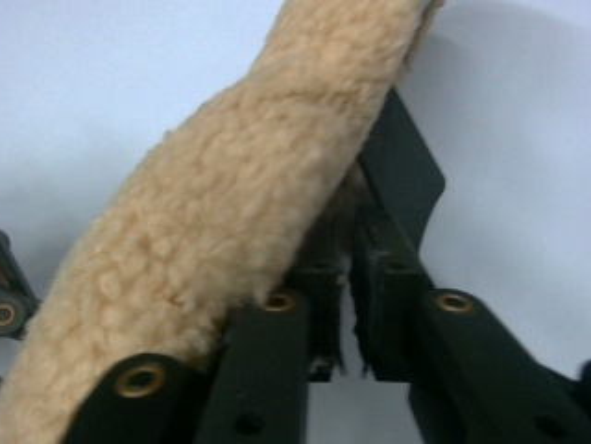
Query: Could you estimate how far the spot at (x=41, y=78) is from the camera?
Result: Approx. 11.3in.
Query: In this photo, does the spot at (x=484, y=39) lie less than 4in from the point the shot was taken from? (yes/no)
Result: No.
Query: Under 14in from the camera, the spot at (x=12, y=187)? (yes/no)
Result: Yes.
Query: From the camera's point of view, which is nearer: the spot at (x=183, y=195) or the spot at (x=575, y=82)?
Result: The spot at (x=183, y=195).
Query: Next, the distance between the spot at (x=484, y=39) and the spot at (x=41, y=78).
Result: Approx. 11.8in.
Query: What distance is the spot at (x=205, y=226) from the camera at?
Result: Approx. 3.0in.
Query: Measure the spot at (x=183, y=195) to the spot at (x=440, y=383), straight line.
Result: Approx. 2.2in.
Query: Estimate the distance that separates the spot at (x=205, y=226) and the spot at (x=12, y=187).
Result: Approx. 8.8in.
